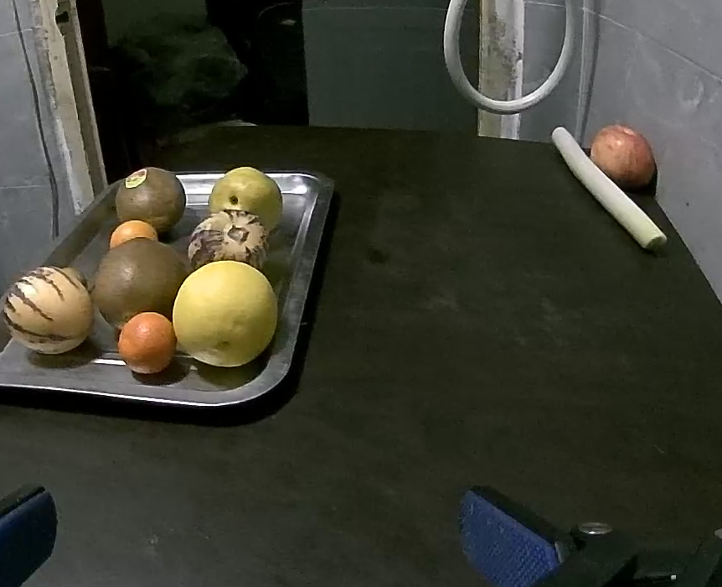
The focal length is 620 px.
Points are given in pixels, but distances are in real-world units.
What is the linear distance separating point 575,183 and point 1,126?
100.2cm

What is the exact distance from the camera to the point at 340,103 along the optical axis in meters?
1.345

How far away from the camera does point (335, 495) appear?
27.3 cm

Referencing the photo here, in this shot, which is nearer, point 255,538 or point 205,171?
point 255,538

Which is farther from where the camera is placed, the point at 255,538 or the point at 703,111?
the point at 703,111

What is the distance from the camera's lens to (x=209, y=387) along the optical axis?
332 millimetres

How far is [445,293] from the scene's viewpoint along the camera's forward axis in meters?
0.418

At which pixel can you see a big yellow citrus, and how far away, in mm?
(226, 313), 317 mm

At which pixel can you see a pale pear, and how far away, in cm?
(247, 195), 44.1 cm

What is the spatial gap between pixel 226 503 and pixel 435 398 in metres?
0.124

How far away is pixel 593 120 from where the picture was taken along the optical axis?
2.698 ft

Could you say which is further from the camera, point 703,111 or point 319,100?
point 319,100

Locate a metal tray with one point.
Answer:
[301, 300]

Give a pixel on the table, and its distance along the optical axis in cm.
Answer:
(461,350), 36.6 cm

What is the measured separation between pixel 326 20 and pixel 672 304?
105.2 cm

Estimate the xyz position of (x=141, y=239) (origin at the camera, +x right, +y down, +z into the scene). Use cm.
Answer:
(-13.7, -3.5, 37.8)

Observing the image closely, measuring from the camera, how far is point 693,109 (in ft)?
1.571

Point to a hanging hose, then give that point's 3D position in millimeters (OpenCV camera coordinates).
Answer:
[453,28], at (129, -340, 759)

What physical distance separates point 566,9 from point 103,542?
0.809 meters

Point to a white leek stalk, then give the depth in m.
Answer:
(607, 187), 0.526 m

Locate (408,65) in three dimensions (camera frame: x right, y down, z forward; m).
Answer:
(0.112, -0.485, 1.285)

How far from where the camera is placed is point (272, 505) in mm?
266

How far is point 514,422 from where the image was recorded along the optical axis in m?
0.315
